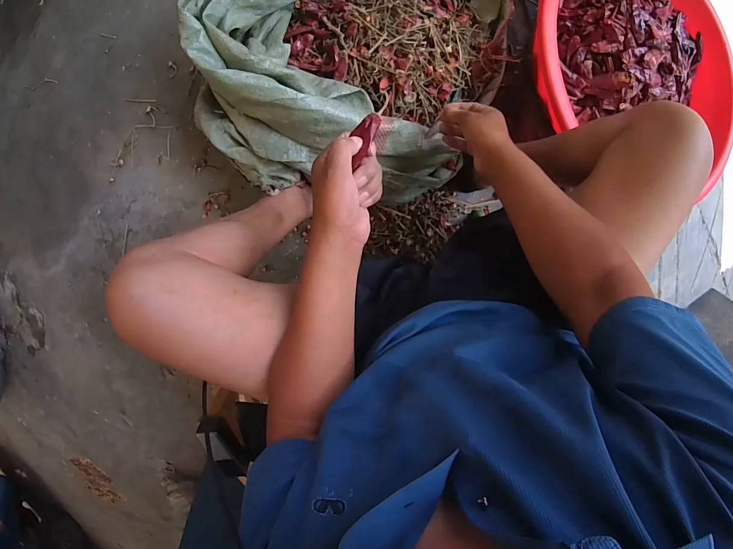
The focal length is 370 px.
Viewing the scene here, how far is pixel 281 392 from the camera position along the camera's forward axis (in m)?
0.379

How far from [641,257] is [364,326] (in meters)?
0.351

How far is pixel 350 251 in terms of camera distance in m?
0.379

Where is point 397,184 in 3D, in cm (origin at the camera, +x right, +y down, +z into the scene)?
(5.3, -15.6, 62.8)

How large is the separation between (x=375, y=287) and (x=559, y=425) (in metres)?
0.322

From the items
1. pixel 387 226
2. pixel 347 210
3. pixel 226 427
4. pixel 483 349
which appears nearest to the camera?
pixel 483 349

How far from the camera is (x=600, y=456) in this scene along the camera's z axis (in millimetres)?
171

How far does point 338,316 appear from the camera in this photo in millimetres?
389

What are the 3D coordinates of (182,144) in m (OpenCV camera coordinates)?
(-0.421, -0.278, 0.719)

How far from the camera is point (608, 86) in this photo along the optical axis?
0.552 metres

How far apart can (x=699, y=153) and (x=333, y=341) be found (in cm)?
49.5

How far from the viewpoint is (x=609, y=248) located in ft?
1.014

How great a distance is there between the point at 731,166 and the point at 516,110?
3.610 feet

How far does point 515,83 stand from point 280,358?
2.350 feet

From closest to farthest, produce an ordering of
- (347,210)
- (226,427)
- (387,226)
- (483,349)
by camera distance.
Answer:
(483,349), (347,210), (226,427), (387,226)

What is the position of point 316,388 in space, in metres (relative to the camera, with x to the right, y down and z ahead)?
(-0.055, 0.121, 0.378)

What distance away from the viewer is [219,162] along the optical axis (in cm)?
72.9

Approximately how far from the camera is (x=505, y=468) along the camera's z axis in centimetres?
19.7

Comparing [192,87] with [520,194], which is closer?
[520,194]

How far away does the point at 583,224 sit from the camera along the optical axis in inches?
12.95

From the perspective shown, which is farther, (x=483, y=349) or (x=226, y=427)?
(x=226, y=427)

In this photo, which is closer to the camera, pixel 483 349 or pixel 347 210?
pixel 483 349

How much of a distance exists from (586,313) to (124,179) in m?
0.947
